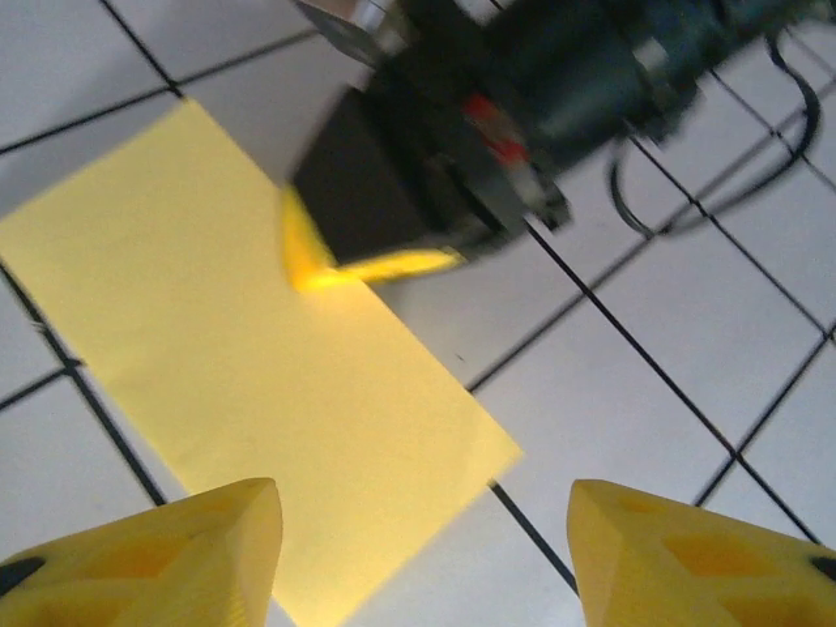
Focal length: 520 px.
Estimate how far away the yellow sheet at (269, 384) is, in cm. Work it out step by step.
Actual size ~ 20.4 cm
Edges: (76, 175), (420, 548)
Apparent size = sqrt((420 - 76)**2 + (548 - 175)**2) = 507 px
Depth = focal length * actual size / apparent size = 520 * 20.4 / 507 = 20.9 cm
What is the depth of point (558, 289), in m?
0.249
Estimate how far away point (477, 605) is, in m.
0.189
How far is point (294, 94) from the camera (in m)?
0.259
